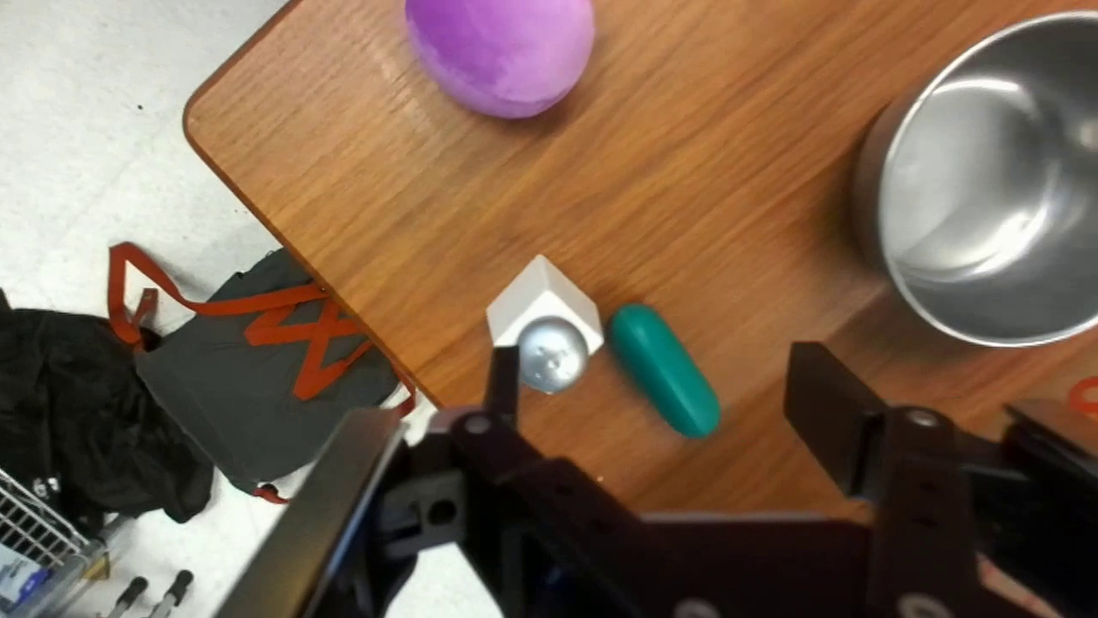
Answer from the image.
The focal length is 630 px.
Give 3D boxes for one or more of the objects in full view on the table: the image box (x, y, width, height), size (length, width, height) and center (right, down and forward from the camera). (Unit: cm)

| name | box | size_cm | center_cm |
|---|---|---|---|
| green capsule | [608, 304, 113, 134] | [6.4, 2.5, 2.4] | [4.9, 2.5, 27.2] |

